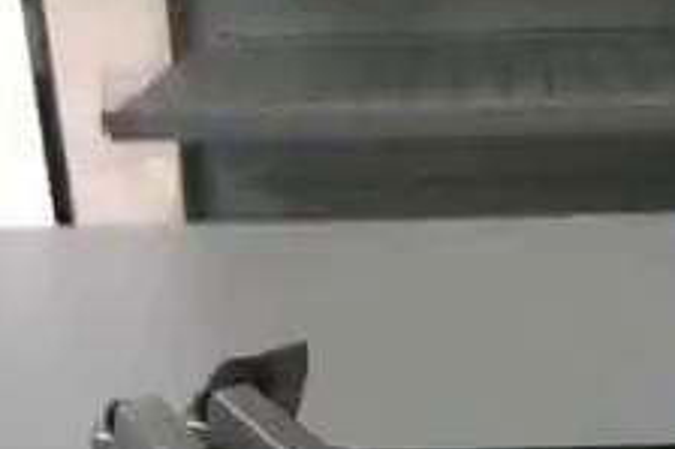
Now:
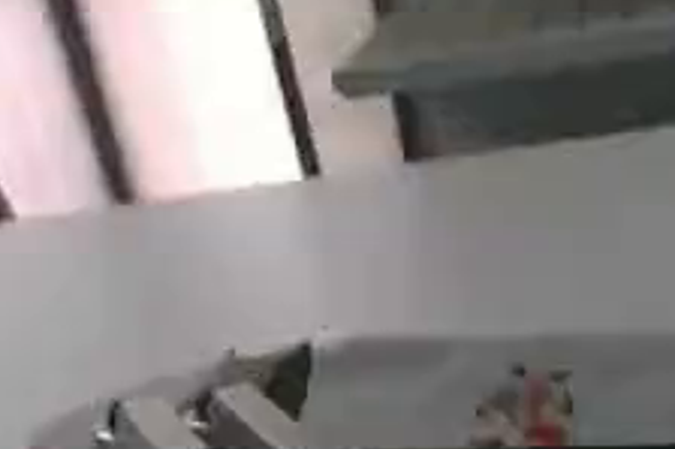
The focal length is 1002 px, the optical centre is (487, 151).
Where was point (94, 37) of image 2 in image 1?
out of view
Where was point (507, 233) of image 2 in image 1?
[161, 310]
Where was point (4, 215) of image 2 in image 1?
out of view
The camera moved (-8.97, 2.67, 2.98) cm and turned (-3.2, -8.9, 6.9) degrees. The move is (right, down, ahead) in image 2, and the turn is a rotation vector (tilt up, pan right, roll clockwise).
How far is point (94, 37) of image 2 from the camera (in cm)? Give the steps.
Match in image 1: out of view, so can't triangulate
Depth ≈ 194.0 cm
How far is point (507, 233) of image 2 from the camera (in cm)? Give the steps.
Match in image 1: (161, 310)
Lens distortion: small
Without the rotation = (161, 310) rotated by (3.2, 8.9, -6.9) degrees = (345, 276)
Parallax in x = 345 - 507 = -162 px
Pixels from centre = 345 - 487 = -142 px
Depth = (focal length * move right - pixels from centre * move ahead) / parallax = (1002 * (-8.97) - (-142) * 2.98) / (-162) = (-8987.94 - (-423.16)) / (-162) = -8564.78 / (-162) = 52.9 cm
